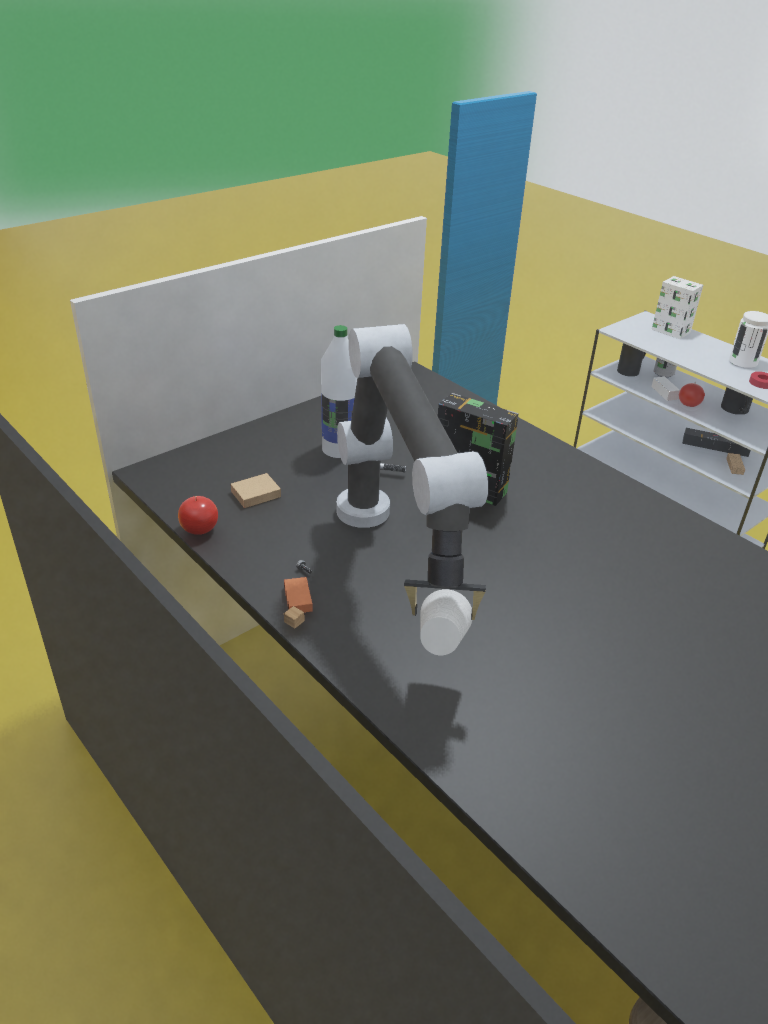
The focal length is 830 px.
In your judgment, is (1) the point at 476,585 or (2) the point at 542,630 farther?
(2) the point at 542,630

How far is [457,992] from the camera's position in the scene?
0.882 meters

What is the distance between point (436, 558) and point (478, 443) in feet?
1.764

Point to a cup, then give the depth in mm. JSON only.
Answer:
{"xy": [444, 621], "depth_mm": 1292}

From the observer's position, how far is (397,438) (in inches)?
81.18

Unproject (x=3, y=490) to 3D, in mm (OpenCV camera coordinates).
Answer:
(-788, -45, 1726)

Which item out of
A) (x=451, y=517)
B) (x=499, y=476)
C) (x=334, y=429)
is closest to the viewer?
(x=451, y=517)

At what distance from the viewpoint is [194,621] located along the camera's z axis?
3.773ft

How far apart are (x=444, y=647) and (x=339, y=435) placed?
57.6cm

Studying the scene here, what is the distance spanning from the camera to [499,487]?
5.979 feet

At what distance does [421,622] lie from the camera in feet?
4.365

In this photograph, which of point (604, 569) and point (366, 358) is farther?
point (604, 569)

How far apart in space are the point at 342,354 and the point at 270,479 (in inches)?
12.58

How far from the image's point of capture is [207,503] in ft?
5.578

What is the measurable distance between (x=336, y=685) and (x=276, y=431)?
84.3 cm

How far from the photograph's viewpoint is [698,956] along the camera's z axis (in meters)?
1.067

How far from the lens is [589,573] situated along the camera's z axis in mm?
1670

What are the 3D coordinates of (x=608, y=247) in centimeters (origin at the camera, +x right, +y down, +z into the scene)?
(145.0, -170.9, 538.6)
